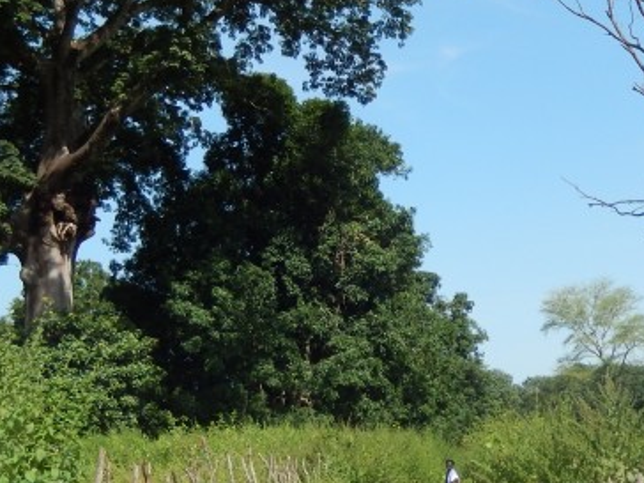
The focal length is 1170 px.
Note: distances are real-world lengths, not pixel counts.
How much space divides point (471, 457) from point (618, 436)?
12.1 m

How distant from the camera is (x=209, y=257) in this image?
29148 millimetres

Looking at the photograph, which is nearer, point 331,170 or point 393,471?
point 393,471

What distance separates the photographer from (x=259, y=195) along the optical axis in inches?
1202

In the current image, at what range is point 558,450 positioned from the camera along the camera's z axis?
1358 centimetres

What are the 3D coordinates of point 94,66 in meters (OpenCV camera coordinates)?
(-4.84, -3.75, 25.62)

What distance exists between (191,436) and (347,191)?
12.1 m

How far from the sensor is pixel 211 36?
25349 mm

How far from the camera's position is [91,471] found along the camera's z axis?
35.5 ft

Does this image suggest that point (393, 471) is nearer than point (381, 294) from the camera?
Yes

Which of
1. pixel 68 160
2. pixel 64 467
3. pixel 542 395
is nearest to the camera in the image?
pixel 64 467

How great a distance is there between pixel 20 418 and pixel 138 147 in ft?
74.1

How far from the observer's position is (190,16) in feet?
81.1

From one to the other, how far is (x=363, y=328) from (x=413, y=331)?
1.53 meters

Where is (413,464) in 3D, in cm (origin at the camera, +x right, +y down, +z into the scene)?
(216, 525, 2756)

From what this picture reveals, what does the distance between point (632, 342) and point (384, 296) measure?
167 feet

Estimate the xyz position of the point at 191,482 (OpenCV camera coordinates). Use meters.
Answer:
(-1.45, 2.71, 13.38)

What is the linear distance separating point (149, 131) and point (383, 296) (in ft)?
24.7

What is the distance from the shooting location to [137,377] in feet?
86.6

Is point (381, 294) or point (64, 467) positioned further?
point (381, 294)

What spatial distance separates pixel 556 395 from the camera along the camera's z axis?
16681 millimetres

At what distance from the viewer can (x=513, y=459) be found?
55.6ft

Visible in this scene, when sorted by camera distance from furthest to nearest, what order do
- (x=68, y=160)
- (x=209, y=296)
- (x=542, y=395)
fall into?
1. (x=209, y=296)
2. (x=68, y=160)
3. (x=542, y=395)
